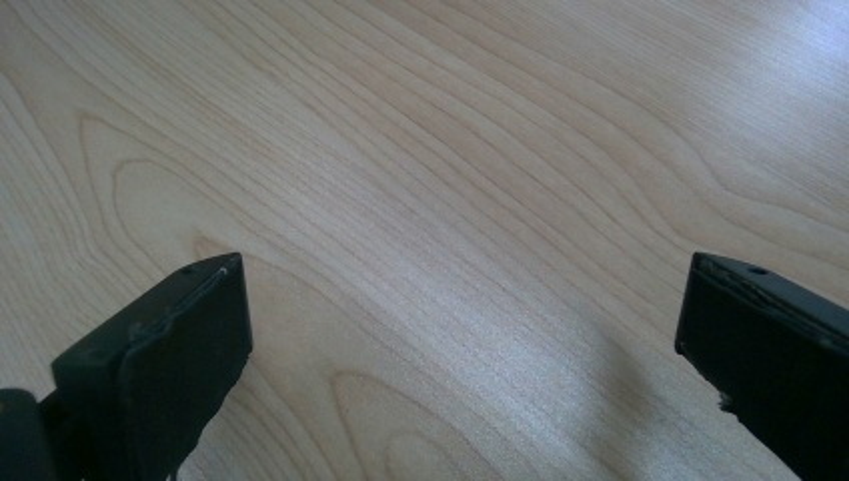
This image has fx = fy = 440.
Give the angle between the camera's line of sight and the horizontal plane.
about 62°
